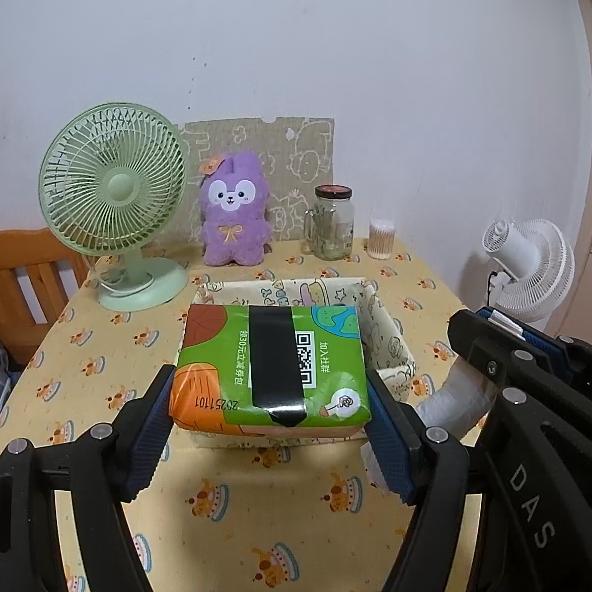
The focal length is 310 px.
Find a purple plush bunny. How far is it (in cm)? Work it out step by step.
Position in the image: (236, 231)
Opposite edges: (202, 211), (264, 207)
Apparent size = sqrt((264 - 202)^2 + (211 - 207)^2) = 62 px
Actual size: about 12.1 cm
Distance from the camera = focal length * actual size / apparent size = 310 * 12.1 / 62 = 60.5 cm
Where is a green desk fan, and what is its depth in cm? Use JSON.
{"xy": [113, 170], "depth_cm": 33.3}
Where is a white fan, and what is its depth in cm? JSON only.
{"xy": [524, 263], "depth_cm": 57.1}
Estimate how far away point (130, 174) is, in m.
0.345
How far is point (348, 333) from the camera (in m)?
0.116
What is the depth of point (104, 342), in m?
0.407
